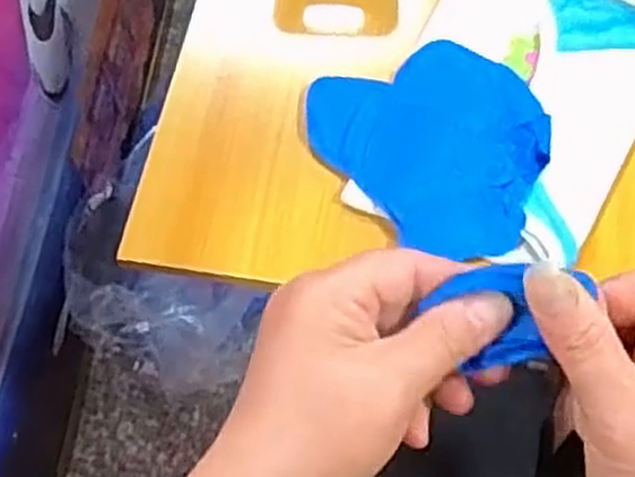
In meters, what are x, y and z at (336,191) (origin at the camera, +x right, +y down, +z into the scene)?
(0.012, -0.030, 0.528)

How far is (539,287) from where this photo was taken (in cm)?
31.6

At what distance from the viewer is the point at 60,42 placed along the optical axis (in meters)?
0.800

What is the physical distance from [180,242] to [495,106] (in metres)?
0.217

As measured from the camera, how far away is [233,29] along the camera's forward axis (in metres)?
0.594

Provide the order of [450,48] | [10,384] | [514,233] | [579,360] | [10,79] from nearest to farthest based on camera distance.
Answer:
[579,360]
[514,233]
[450,48]
[10,79]
[10,384]

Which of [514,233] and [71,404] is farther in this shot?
[71,404]

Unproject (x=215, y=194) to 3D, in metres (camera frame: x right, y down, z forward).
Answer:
(-0.065, -0.028, 0.532)

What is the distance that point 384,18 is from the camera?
0.648 m

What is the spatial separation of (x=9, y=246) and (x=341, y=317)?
503 millimetres

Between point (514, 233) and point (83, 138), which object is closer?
point (514, 233)

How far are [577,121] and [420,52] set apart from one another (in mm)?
115

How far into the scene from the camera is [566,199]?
1.700 feet

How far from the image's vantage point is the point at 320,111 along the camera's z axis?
0.549 meters

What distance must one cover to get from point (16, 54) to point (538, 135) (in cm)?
44.4

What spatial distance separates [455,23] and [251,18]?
14.8 centimetres

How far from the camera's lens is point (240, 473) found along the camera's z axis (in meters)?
0.306

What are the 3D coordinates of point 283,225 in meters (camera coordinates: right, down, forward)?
(-0.021, -0.008, 0.523)

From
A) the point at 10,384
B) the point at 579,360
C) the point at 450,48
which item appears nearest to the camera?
the point at 579,360

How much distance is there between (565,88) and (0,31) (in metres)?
0.444

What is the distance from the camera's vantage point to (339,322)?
0.313m

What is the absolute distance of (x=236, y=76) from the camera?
1.871ft

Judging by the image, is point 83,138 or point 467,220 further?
point 83,138
